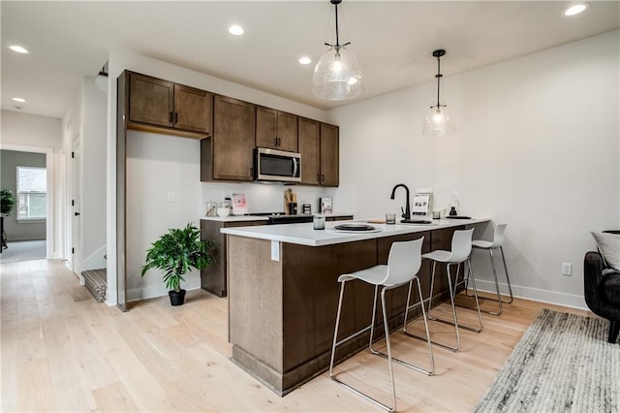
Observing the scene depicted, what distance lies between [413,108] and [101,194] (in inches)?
170

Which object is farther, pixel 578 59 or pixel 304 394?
pixel 578 59

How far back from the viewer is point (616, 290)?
2223 millimetres

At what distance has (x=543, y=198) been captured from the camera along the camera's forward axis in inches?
130

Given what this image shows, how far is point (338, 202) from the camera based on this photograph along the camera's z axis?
5320 millimetres

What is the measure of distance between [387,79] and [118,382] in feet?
13.3

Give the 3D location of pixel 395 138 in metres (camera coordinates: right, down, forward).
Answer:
(1.22, -0.98, 4.49)

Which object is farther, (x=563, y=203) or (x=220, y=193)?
(x=220, y=193)

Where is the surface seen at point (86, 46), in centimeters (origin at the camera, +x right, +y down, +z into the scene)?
(-226, -163, 319)

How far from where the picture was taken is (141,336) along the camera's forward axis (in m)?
2.49

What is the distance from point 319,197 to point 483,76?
2.88 meters

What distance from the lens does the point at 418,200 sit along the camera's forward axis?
4164 mm

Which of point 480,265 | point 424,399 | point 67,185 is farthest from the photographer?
point 67,185

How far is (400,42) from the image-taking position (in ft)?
10.1

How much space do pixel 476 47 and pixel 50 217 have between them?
720 centimetres

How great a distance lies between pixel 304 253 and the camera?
1.90 metres

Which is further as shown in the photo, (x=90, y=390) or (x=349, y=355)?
(x=349, y=355)

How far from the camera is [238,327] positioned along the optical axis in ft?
6.89

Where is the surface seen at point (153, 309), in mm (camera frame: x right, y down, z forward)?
(-1560, 1029, 3137)

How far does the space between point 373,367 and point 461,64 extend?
338cm

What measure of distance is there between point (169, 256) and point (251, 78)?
95.0 inches

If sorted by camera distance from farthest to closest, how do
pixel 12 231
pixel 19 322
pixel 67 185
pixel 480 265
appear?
1. pixel 12 231
2. pixel 67 185
3. pixel 480 265
4. pixel 19 322

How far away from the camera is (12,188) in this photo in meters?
8.02
